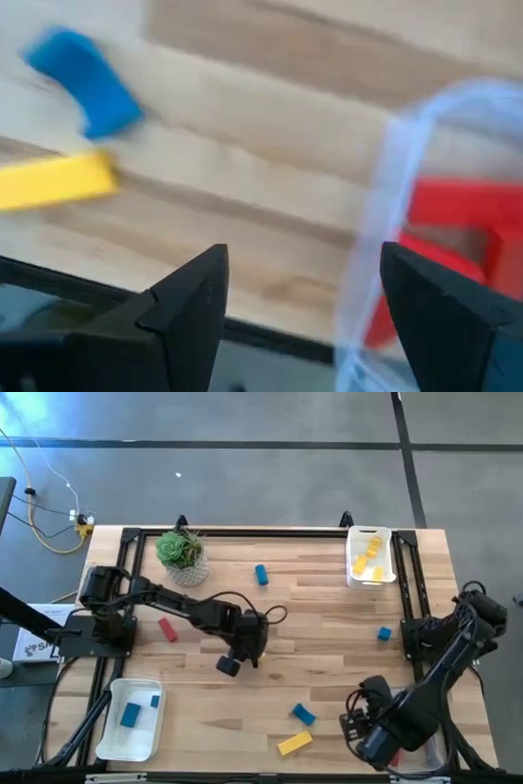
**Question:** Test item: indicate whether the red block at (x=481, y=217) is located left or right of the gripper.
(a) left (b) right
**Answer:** b

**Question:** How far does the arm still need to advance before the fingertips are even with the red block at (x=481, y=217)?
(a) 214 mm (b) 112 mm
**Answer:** b

